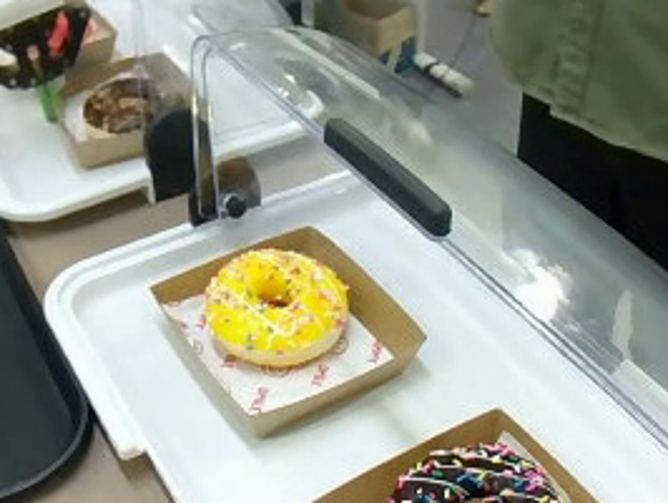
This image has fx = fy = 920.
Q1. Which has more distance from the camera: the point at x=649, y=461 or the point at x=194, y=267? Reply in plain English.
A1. The point at x=194, y=267, I'd say.

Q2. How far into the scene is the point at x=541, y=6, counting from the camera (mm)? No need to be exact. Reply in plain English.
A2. 716 mm, roughly.

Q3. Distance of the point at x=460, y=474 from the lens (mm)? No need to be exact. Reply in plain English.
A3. 472 mm.

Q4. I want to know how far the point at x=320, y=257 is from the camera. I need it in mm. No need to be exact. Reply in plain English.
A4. Roughly 631 mm from the viewpoint.

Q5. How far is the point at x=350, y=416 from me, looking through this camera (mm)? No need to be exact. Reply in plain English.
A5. I'd estimate 536 mm.

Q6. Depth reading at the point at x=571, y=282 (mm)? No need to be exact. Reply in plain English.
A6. I'd estimate 371 mm.

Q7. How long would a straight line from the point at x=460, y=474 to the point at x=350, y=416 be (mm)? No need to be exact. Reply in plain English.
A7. roughly 88 mm

